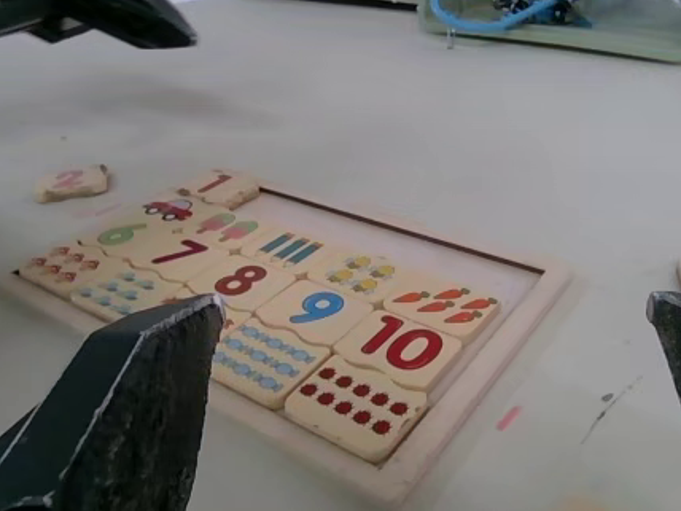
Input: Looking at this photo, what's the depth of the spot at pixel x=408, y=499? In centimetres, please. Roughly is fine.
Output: The spot at pixel x=408, y=499 sits 16 centimetres from the camera.
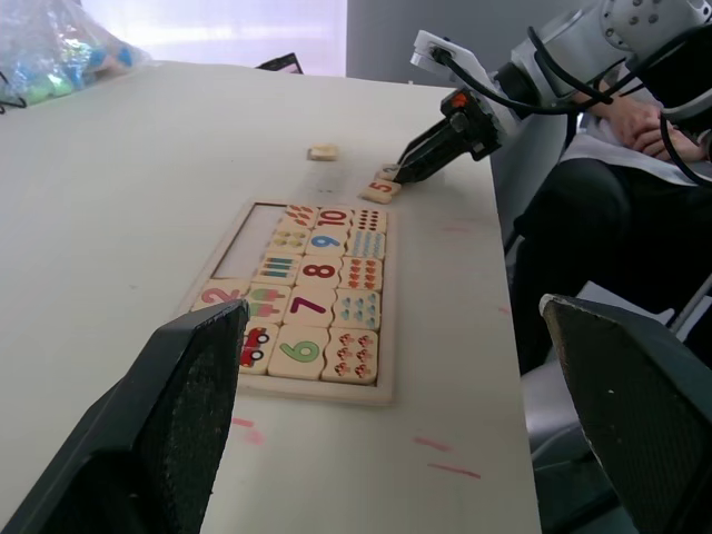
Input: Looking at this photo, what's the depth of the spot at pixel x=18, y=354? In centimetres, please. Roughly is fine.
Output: The spot at pixel x=18, y=354 sits 23 centimetres from the camera.
